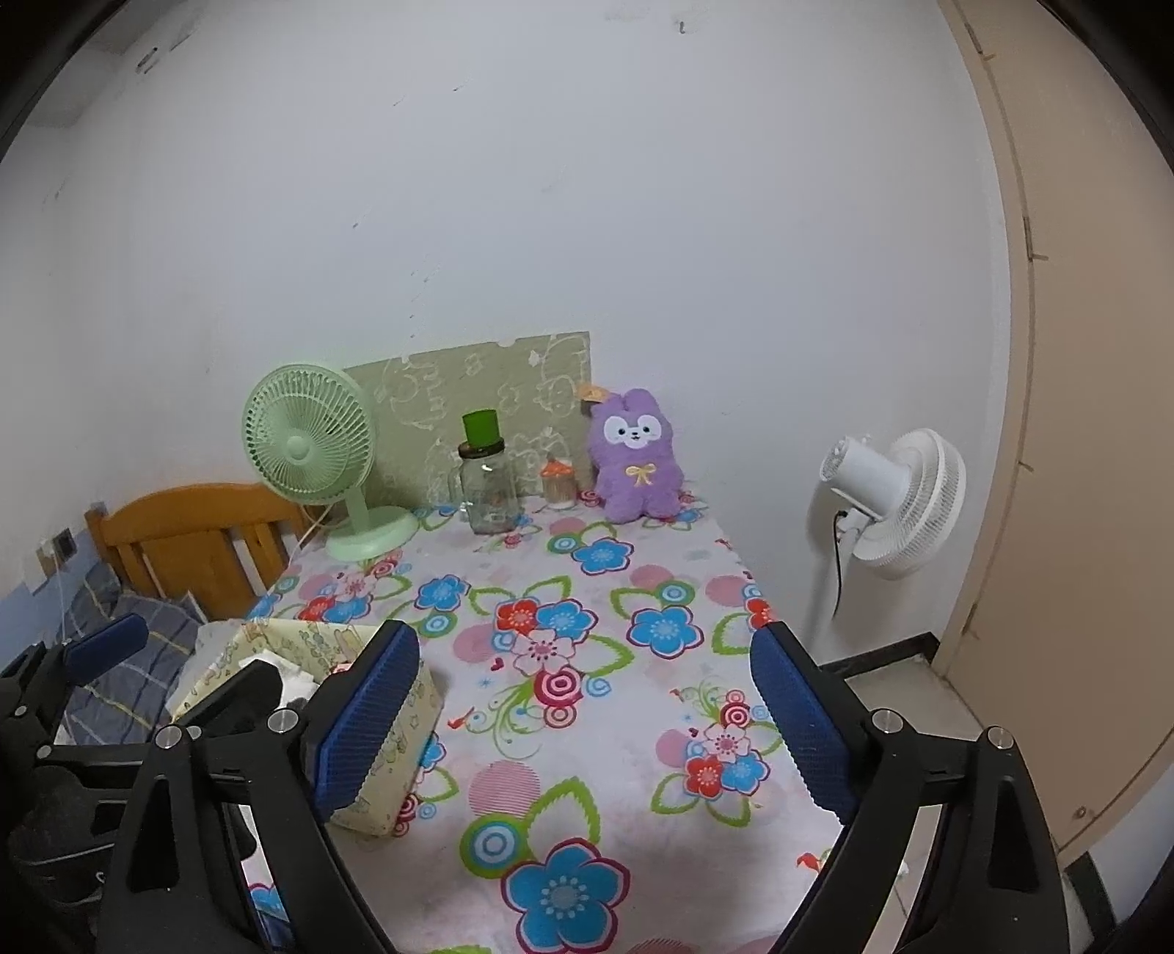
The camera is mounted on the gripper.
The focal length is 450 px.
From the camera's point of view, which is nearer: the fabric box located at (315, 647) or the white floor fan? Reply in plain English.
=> Looking at the fabric box located at (315, 647) and the white floor fan, what sits nearer the lens is the fabric box.
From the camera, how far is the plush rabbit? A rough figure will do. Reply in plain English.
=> The distance between the lens and the plush rabbit is 69 centimetres.
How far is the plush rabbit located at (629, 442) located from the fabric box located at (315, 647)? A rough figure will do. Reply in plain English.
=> Measured in 3D, the distance from the plush rabbit located at (629, 442) to the fabric box located at (315, 647) is 52 centimetres.
